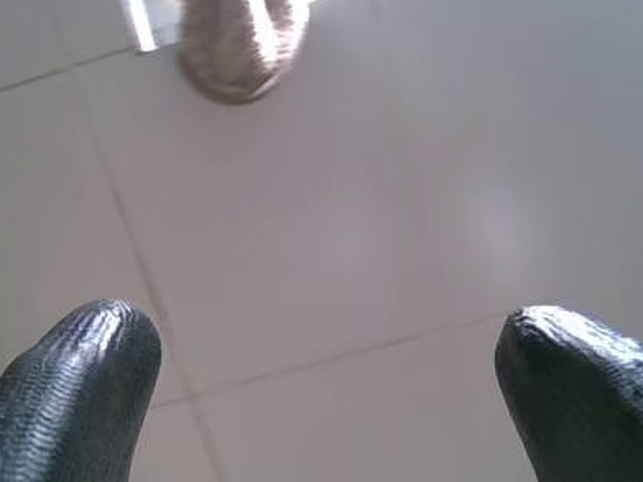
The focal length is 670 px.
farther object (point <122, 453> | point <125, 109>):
point <125, 109>
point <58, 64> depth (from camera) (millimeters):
436
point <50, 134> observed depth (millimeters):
449
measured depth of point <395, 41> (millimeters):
440
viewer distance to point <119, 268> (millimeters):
480
